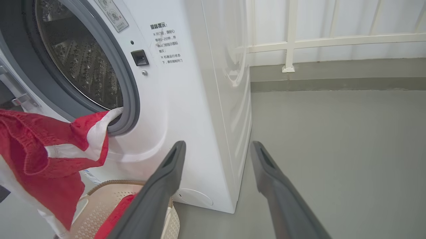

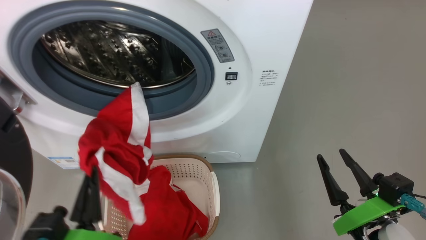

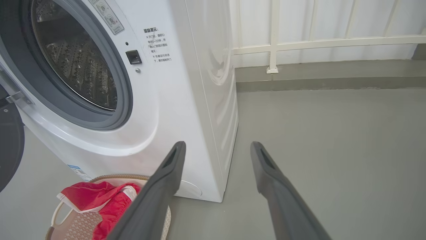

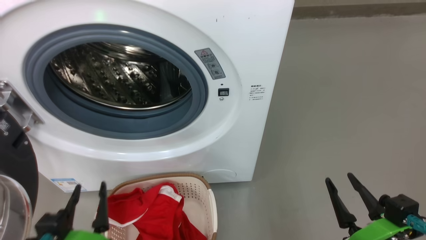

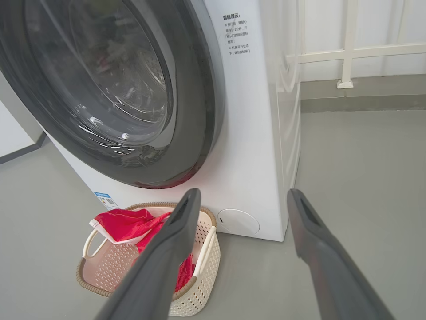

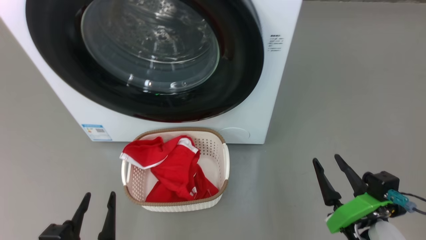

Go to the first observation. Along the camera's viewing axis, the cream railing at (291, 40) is 83 cm out.
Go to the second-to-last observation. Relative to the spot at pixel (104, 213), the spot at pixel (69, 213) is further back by 33 cm.
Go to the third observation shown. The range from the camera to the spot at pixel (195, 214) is 48 cm.
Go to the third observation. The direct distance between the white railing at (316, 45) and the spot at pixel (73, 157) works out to 119 cm.
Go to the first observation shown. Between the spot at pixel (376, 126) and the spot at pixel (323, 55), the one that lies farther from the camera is the spot at pixel (323, 55).
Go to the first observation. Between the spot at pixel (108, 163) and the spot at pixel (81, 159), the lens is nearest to the spot at pixel (81, 159).
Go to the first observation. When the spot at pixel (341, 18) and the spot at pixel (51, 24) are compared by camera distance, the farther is the spot at pixel (341, 18).
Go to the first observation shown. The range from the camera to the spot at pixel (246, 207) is 46 cm.
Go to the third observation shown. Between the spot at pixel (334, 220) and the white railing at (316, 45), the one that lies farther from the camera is the white railing at (316, 45).
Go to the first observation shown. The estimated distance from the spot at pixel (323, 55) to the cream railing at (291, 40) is 28 cm.
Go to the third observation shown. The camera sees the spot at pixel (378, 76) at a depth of 80 cm.
